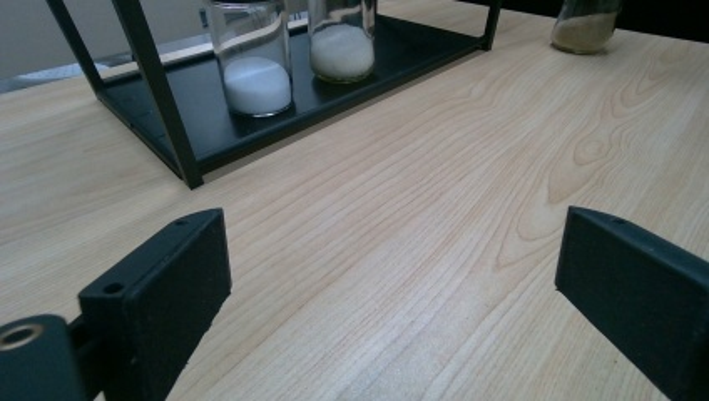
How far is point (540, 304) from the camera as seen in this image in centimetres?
17.1

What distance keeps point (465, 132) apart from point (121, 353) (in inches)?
11.10

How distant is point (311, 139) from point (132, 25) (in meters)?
0.144

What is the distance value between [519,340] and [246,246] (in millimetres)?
143

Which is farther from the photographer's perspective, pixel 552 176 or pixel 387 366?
pixel 552 176

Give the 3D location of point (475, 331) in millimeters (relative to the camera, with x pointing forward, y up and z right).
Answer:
(161, -58, 54)

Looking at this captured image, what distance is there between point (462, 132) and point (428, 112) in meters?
0.043

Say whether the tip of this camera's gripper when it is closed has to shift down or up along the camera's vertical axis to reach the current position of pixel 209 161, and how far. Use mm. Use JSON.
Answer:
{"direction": "up", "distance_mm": 35}

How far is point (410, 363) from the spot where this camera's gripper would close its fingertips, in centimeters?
7.1

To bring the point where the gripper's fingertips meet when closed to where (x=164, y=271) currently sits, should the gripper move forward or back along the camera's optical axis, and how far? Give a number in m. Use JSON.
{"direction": "back", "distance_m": 0.045}

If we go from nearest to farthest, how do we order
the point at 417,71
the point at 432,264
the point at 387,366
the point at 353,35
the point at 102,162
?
the point at 387,366, the point at 432,264, the point at 102,162, the point at 353,35, the point at 417,71

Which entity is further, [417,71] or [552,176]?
[417,71]

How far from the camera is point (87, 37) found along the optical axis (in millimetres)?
1281

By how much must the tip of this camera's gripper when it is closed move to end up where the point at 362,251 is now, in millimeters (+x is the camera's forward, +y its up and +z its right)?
(84, -20, -6)

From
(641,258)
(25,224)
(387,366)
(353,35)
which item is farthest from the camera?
(353,35)

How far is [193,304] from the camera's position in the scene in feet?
0.258

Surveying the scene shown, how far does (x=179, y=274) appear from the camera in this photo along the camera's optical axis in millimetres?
74

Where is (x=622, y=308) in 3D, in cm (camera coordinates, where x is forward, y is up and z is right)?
(7.2, -2.2, 5.4)

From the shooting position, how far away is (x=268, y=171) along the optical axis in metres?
0.256

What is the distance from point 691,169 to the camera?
257 millimetres

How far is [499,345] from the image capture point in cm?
15.6

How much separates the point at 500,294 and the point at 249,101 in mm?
225

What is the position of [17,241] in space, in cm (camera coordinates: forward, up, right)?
(20.5, -2.3, -19.2)

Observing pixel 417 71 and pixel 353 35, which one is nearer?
pixel 353 35

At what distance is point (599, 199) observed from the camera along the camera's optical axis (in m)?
0.231

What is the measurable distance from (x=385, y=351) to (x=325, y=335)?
2.7 cm

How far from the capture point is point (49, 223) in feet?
0.710
